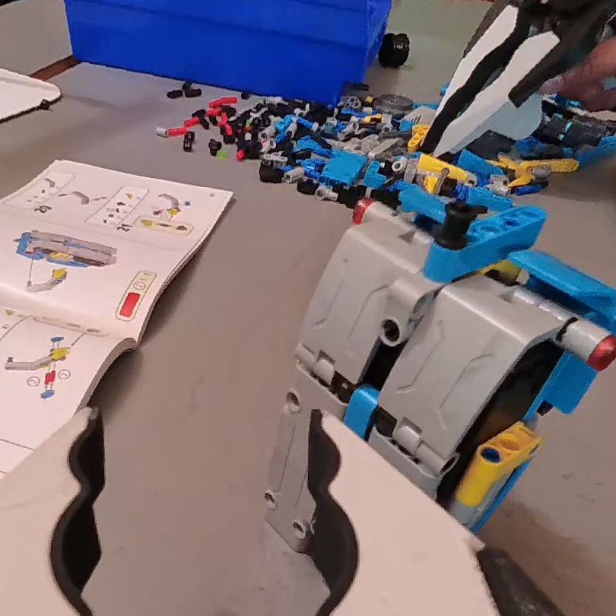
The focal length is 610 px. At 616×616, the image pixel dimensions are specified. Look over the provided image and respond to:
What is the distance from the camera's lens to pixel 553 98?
0.735m

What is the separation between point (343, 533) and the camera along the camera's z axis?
95mm

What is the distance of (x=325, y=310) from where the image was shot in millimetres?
176

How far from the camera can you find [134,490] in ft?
0.721

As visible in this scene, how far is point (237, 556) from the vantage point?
8.03 inches

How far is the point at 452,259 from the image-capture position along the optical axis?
154mm
